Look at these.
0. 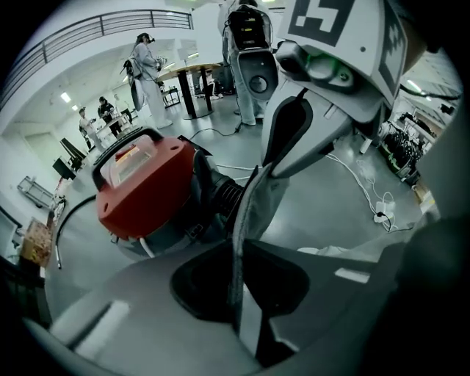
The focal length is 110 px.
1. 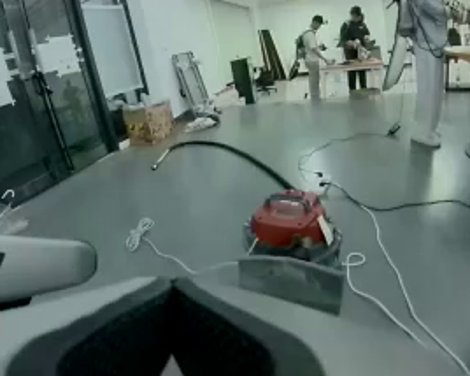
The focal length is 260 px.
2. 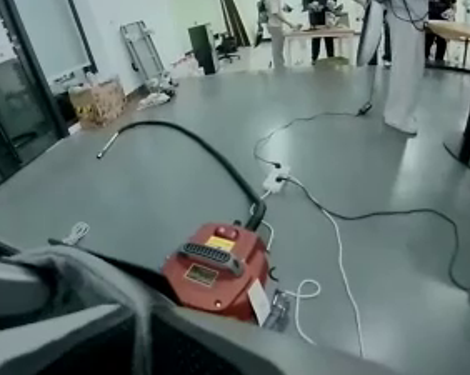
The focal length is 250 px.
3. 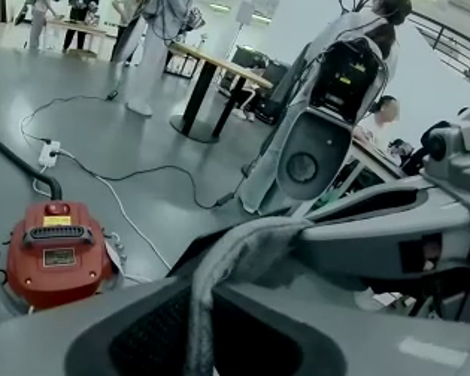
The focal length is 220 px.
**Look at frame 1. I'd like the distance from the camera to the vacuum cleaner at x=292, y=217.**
80.9 cm

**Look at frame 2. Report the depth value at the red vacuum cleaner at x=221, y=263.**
49.9 cm

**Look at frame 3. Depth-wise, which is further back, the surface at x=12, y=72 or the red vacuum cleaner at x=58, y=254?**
The surface at x=12, y=72

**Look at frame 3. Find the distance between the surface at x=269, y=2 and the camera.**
413.0 cm

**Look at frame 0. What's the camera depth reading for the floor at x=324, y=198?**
54.0 cm

